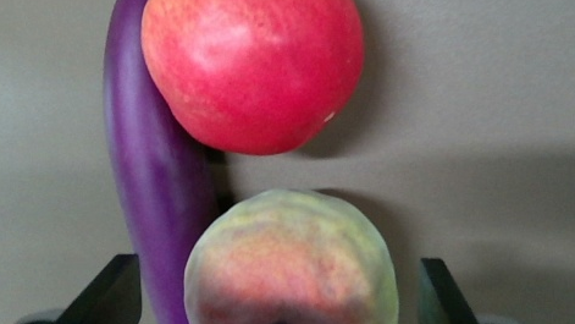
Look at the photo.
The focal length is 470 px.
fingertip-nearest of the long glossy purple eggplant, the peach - the peach
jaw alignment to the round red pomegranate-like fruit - left 0.8 cm, then up 7.8 cm
